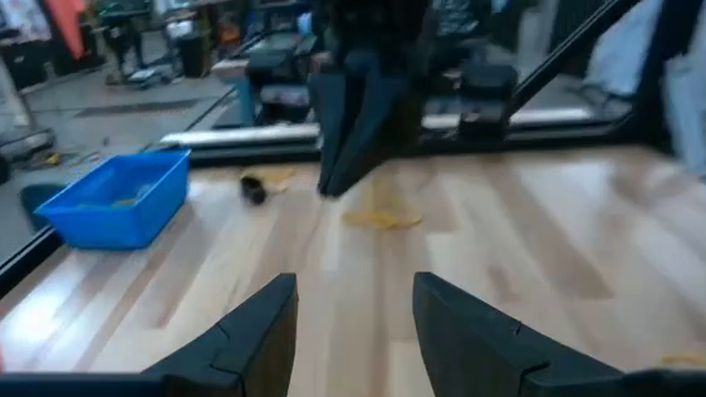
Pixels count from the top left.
Which half of the photo should I crop off to remove the blue basket located at 109,212, left or right?
Answer:
left
If someone blew on the blue basket located at 109,212 from the side facing the middle of the photo, which way would it drift in the image, left or right?
Answer:
left
